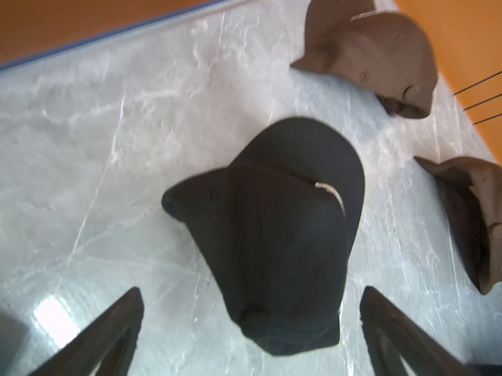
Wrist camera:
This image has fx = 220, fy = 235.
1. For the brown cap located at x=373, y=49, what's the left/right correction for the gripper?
Best guess: 125 mm right.
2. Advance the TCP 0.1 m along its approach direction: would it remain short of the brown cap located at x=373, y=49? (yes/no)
yes
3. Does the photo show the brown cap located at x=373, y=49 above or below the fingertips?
The brown cap located at x=373, y=49 appears above the fingertips in the photo.
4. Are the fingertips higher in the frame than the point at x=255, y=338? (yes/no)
Yes.
